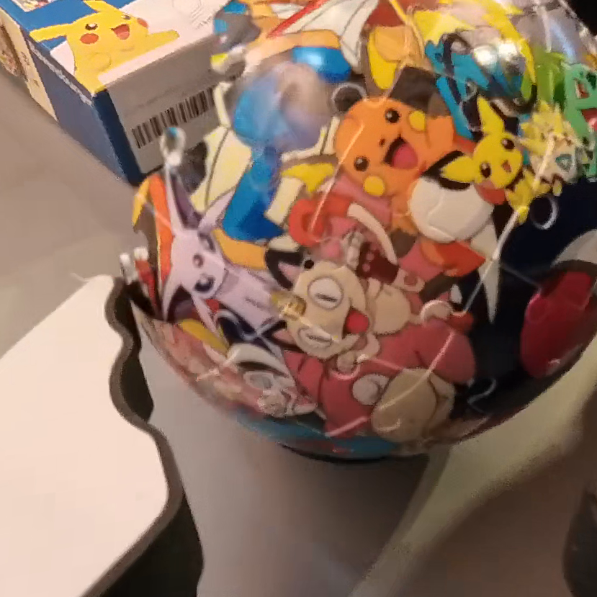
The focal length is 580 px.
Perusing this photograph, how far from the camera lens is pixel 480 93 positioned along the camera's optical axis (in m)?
0.095

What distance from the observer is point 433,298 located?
0.097 meters

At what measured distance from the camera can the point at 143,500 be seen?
0.075 metres

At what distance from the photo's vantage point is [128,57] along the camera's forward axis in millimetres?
228

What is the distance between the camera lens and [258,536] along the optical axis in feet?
0.584

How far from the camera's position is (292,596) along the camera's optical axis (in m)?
0.168

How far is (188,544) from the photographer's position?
0.076 m

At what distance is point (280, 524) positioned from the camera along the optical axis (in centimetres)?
17.9

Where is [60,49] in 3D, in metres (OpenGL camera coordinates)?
(-0.084, 0.091, -0.232)

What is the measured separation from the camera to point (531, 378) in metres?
0.110
